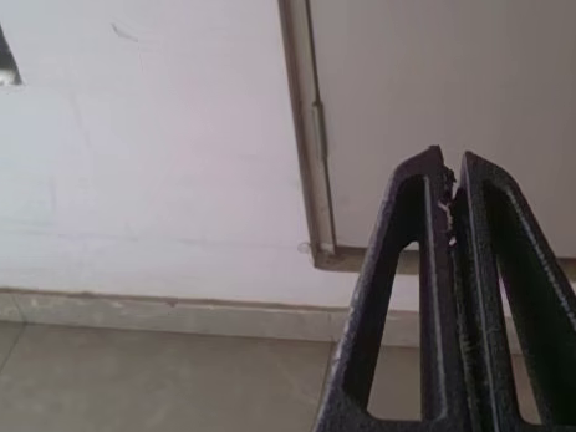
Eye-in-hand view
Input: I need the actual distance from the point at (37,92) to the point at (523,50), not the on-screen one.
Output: about 0.70m
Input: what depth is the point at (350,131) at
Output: about 1.21m
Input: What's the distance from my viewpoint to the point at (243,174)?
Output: about 1.27m
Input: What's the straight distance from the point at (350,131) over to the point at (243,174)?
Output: about 0.18m
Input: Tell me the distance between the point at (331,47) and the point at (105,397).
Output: about 0.74m
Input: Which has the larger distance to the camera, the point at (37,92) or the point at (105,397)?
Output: the point at (105,397)
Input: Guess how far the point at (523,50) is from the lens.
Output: about 1.06m
